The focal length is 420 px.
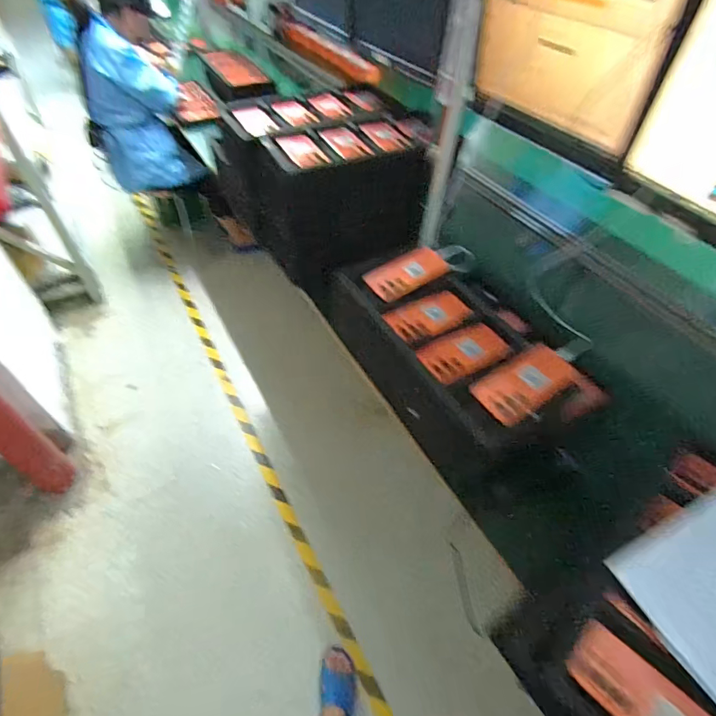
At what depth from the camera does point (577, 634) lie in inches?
20.64

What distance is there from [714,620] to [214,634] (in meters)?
1.23

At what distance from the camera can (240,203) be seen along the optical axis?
1286 mm

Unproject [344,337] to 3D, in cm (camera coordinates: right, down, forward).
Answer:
(-3.3, -4.9, 100.5)

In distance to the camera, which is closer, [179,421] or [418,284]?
[418,284]

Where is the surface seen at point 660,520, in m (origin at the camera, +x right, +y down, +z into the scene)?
(0.432, 0.232, 0.606)

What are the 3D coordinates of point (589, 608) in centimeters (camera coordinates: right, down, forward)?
(29.3, 31.7, 53.6)

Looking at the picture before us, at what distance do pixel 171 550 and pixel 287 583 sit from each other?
0.40 metres

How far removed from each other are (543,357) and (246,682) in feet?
3.84

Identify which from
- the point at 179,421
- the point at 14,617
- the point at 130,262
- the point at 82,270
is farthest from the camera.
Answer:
the point at 130,262

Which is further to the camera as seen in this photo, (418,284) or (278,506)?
(278,506)

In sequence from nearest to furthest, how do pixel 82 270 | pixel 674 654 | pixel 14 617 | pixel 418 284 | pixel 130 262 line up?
pixel 674 654 → pixel 418 284 → pixel 14 617 → pixel 82 270 → pixel 130 262

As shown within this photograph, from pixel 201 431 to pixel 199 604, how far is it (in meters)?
0.59

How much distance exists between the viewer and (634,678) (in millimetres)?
489

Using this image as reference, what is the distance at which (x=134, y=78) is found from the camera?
5.100ft

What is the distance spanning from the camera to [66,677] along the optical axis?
1.13 metres

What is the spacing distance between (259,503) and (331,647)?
504 millimetres

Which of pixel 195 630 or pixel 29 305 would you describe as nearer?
pixel 195 630

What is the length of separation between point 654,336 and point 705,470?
608mm

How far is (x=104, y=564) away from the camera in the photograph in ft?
4.33

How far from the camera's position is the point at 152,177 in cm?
180.6

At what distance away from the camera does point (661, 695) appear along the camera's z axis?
47.7cm

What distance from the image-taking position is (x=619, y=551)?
59.3 centimetres
